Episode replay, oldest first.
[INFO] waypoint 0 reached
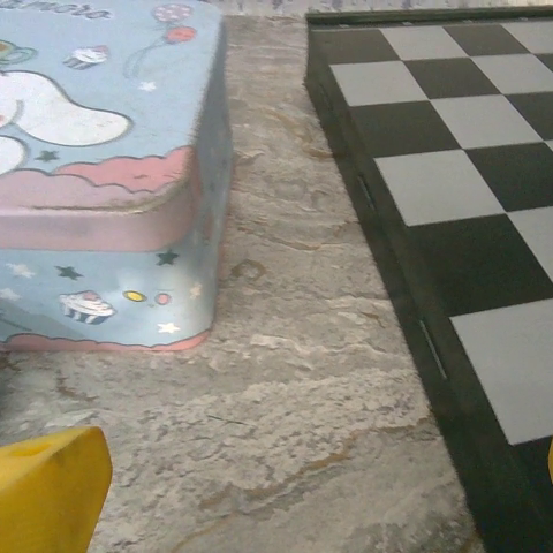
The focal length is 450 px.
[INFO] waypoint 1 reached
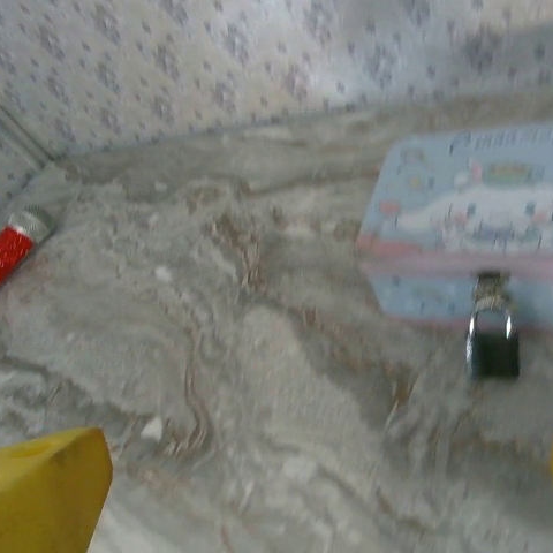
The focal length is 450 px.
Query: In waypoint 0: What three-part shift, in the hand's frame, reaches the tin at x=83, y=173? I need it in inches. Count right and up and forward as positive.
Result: (-2.6, 1.8, 2.0)
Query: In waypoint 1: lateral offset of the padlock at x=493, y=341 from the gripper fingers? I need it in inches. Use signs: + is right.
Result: 4.1
